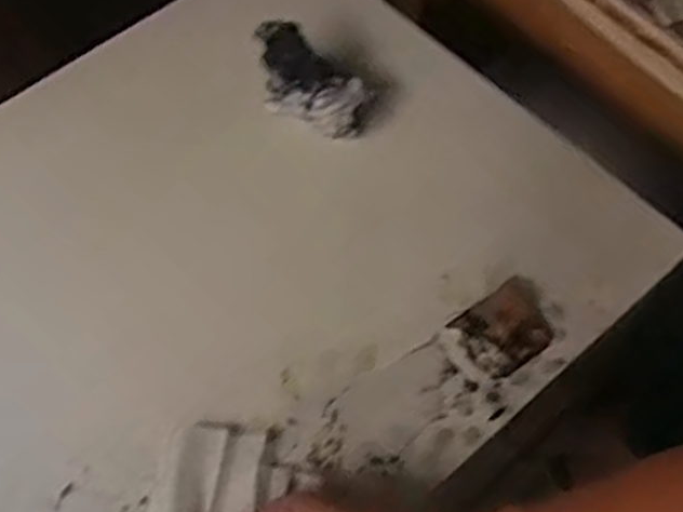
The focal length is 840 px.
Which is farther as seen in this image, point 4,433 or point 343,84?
point 343,84

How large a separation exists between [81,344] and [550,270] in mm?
283

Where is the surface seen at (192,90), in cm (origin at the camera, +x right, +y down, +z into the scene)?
(-10.1, -11.3, 59.1)

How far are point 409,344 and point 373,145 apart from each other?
14.9cm

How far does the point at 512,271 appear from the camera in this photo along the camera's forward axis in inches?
19.79

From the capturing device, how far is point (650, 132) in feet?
2.152

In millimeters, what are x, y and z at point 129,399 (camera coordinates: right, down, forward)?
(-120, 81, 481)

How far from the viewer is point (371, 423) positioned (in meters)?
0.456

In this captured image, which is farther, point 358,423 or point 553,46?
point 553,46

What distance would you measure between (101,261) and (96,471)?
14.6cm

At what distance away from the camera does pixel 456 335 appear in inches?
18.93

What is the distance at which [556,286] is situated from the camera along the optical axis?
493mm

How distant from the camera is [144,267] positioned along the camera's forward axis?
1.769 feet

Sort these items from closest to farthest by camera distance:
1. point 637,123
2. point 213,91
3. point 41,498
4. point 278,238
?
point 41,498 → point 278,238 → point 213,91 → point 637,123

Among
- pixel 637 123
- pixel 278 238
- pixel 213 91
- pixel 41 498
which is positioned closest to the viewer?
pixel 41 498

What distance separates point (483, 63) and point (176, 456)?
0.520 meters

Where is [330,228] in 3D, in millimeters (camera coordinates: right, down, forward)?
(-7, -17, 533)

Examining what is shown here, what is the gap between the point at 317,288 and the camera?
508 millimetres

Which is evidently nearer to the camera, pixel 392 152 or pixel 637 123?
pixel 392 152

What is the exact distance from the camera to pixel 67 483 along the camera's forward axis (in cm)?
45.0

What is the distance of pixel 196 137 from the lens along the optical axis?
1.901 ft

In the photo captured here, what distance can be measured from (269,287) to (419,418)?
12.3cm

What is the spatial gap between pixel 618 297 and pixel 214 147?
279mm
